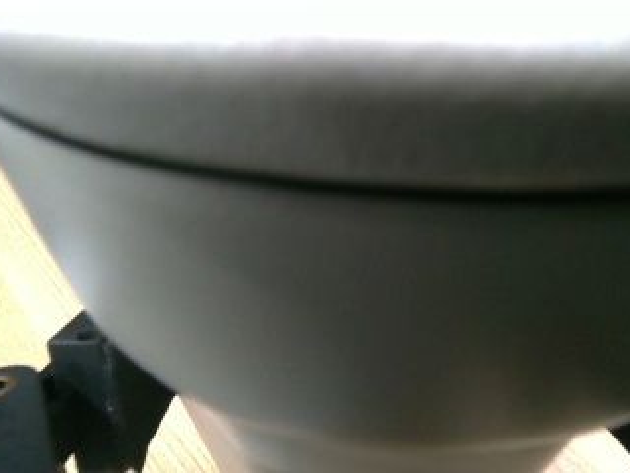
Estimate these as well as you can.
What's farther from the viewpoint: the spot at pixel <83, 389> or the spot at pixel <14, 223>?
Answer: The spot at pixel <14, 223>
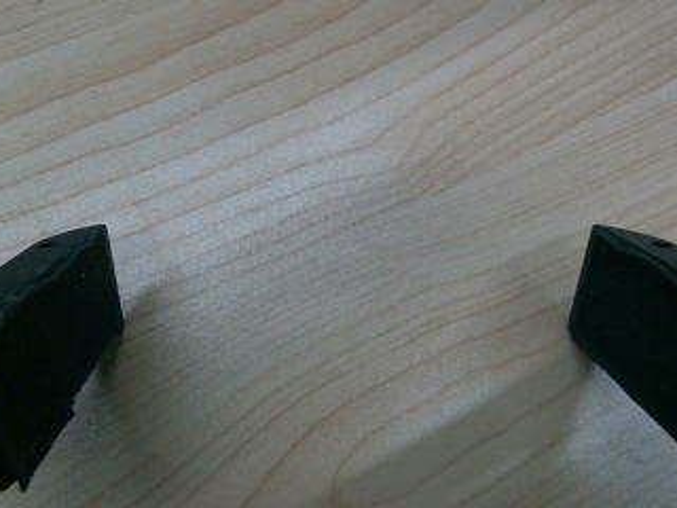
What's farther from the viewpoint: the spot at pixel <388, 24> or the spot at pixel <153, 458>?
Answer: The spot at pixel <388, 24>
